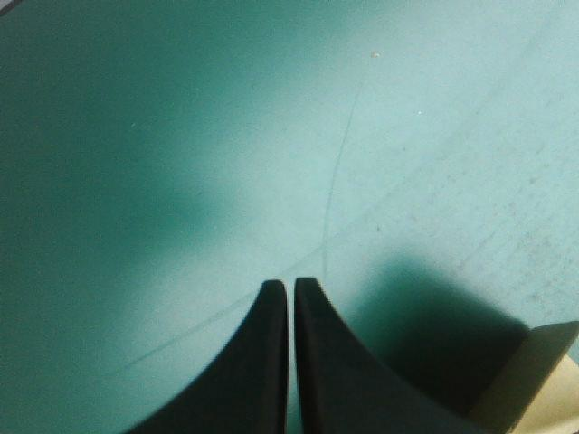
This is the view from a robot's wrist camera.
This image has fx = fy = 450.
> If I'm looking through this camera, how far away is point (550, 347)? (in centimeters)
About 27.3 cm.
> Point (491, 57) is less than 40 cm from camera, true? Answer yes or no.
Yes.
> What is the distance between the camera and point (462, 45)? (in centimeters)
About 27.8 cm.
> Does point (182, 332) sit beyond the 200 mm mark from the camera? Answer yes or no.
Yes.
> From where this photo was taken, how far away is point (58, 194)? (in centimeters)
About 22.1 cm.
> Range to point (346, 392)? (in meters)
About 0.068 m.
